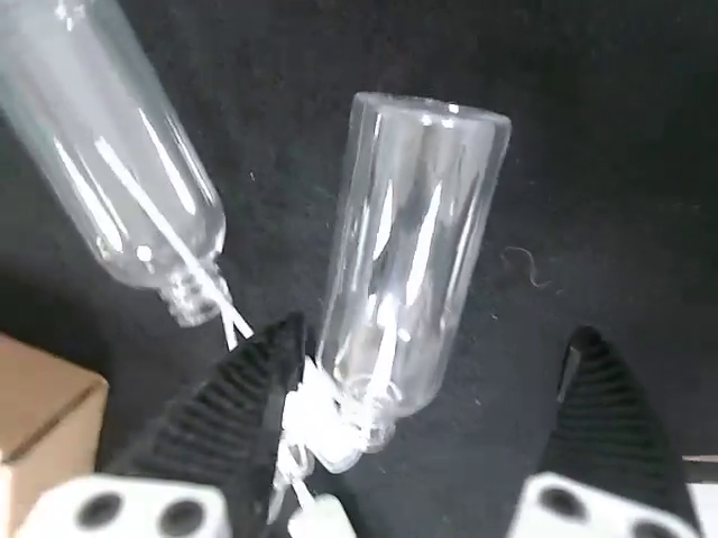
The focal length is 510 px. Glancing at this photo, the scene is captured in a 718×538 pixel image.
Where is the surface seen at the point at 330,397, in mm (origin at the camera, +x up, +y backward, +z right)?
(-49, -185, -8)

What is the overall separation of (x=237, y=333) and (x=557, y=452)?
13.3 centimetres

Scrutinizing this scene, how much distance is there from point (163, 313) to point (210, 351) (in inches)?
0.92

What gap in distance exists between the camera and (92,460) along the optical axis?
0.223m

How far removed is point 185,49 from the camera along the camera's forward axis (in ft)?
0.518

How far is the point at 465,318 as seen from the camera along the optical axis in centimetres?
17.4

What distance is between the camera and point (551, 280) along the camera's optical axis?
164mm

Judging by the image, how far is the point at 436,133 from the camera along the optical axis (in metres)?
0.125

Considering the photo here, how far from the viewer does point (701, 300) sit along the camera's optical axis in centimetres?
15.8

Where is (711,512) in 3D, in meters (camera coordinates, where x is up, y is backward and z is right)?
(-0.087, -0.175, 0.125)

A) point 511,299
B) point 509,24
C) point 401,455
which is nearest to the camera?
point 509,24

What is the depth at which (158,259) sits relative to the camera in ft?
0.522

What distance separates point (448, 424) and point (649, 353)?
0.073m

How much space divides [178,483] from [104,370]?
156mm

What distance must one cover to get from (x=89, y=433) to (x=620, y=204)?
21.3 centimetres

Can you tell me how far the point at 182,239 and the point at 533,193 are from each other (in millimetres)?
109

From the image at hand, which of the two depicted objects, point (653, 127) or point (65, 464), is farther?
point (65, 464)

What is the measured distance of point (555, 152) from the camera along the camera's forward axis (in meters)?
0.149

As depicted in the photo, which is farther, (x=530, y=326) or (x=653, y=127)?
(x=530, y=326)

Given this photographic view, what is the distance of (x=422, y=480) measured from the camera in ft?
0.671

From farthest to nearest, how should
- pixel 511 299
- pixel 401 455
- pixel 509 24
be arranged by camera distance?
pixel 401 455 → pixel 511 299 → pixel 509 24

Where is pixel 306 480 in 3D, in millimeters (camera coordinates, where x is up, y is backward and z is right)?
(-91, -214, -19)

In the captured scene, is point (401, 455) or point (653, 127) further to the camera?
point (401, 455)
